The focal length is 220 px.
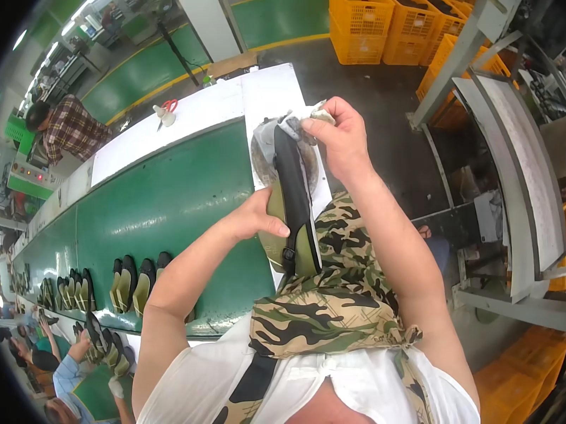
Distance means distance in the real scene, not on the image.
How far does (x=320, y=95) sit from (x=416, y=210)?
1.265 metres

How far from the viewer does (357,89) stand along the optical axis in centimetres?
165.5

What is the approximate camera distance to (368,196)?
28.9 cm

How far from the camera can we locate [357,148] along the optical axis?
261 mm

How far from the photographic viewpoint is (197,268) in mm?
352

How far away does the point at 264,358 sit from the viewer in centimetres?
20.3

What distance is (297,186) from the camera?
310mm

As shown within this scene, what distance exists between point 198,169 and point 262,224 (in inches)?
25.24

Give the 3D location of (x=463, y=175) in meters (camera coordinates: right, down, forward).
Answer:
(1.297, -0.269, 1.159)

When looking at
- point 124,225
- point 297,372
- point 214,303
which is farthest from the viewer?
point 124,225

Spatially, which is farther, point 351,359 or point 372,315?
point 372,315

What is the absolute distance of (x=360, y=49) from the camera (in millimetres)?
1457

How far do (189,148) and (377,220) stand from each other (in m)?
0.871

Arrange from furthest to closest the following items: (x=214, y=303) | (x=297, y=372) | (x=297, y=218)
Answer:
(x=214, y=303) → (x=297, y=218) → (x=297, y=372)

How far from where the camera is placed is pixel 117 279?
0.766 metres

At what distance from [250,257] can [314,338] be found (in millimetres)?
573

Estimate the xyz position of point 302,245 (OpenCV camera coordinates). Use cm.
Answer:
(3.2, 5.5, 35.5)

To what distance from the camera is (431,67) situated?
45.01 inches

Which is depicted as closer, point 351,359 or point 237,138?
point 351,359

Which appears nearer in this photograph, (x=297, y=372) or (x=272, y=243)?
(x=297, y=372)

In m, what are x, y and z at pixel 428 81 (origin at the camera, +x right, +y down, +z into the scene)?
(1.180, -1.103, 1.270)

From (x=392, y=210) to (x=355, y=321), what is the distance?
0.587ft

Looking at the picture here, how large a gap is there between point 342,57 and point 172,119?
166.1cm
